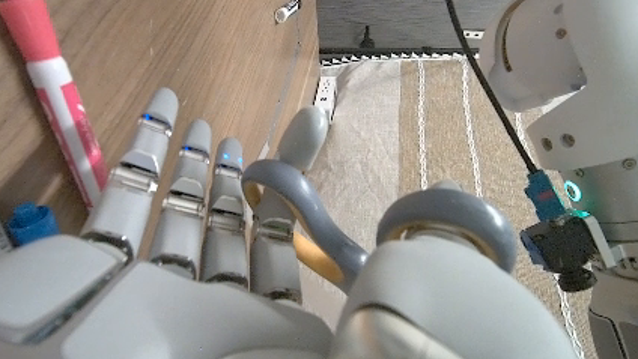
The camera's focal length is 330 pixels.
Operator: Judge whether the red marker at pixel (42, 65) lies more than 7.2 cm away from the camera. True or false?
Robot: true
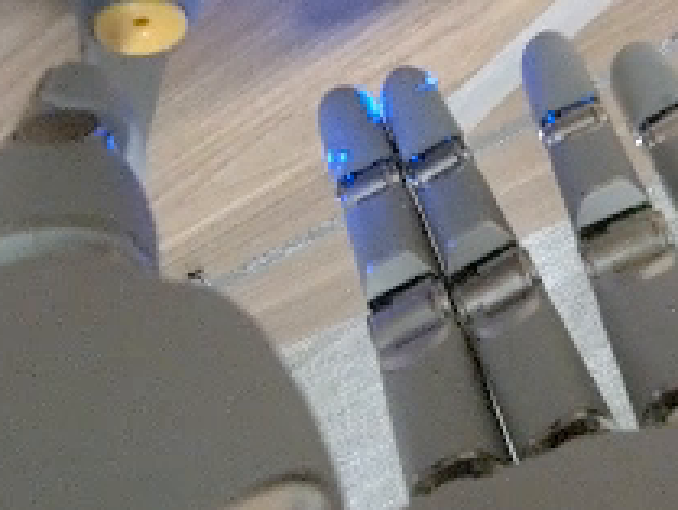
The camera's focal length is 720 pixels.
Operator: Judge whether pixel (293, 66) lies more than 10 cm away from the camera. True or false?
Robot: true
